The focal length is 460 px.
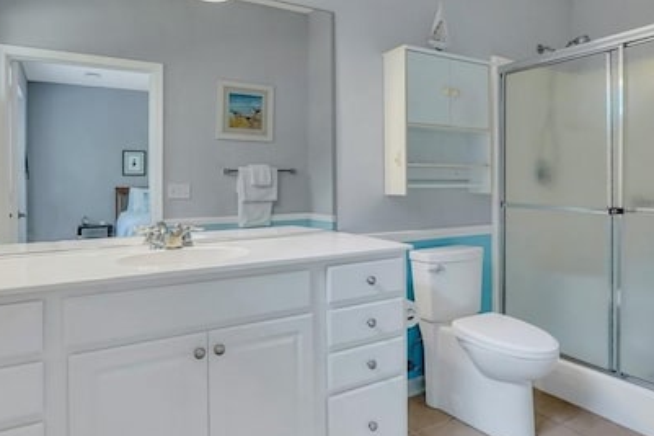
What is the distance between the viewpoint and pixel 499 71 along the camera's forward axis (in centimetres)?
262

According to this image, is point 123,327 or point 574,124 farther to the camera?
point 574,124

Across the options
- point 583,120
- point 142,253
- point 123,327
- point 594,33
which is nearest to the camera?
point 123,327

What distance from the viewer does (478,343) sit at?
197 centimetres

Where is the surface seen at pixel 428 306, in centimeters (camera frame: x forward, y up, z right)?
(227, -43, 51)

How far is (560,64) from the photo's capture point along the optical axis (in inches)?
92.6

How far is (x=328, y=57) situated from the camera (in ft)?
6.98

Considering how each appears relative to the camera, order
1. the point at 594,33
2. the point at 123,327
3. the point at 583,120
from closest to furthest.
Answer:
the point at 123,327 < the point at 583,120 < the point at 594,33

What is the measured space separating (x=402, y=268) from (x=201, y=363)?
0.75m

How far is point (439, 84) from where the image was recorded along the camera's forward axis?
2.27 m

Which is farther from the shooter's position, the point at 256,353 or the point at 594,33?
the point at 594,33

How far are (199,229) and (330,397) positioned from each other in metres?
0.81

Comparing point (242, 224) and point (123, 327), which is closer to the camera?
point (123, 327)

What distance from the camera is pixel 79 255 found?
163 cm

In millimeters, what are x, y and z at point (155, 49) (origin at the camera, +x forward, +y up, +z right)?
(1784, 642, -640)

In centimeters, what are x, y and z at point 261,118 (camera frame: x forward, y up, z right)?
(200, 43, -27)

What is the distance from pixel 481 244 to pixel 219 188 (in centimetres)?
156

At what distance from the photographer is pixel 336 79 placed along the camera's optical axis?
7.07ft

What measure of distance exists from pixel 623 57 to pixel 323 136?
4.85 feet

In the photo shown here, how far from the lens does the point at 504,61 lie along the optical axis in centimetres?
263

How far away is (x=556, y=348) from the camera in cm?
185

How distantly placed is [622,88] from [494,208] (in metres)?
0.93

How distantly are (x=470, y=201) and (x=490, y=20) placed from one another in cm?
108
